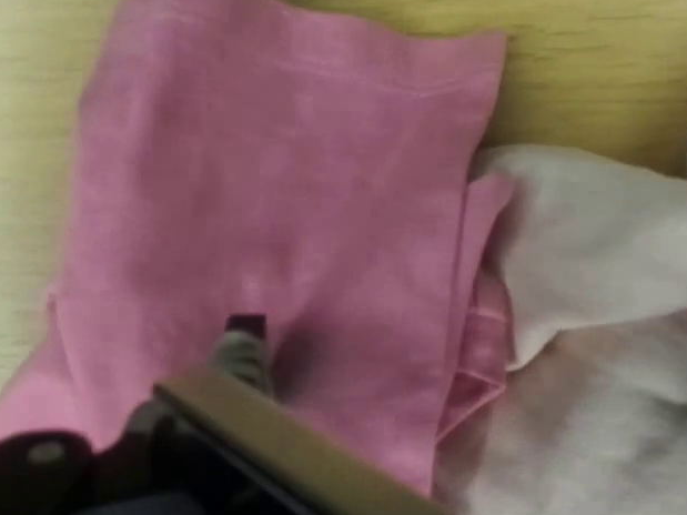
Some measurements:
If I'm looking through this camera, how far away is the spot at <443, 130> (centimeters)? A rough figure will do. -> 19
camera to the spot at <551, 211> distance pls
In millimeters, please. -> 182
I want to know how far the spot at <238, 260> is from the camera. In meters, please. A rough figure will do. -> 0.18
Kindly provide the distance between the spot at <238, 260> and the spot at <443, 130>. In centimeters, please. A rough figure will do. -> 6
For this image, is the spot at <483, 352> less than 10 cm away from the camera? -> no
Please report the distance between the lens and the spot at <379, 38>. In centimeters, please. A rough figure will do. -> 19
